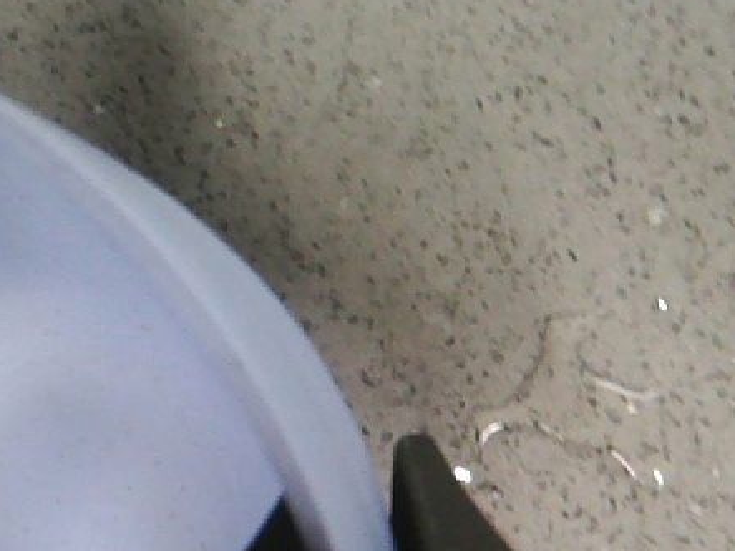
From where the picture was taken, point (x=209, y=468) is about 150 millimetres away.
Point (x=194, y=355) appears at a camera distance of 147 millimetres.
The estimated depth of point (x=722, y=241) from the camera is 193 millimetres.
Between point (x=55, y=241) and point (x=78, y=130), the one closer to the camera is point (x=55, y=241).
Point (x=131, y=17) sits 218 millimetres from the camera.
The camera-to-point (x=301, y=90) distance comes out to 209 millimetres.
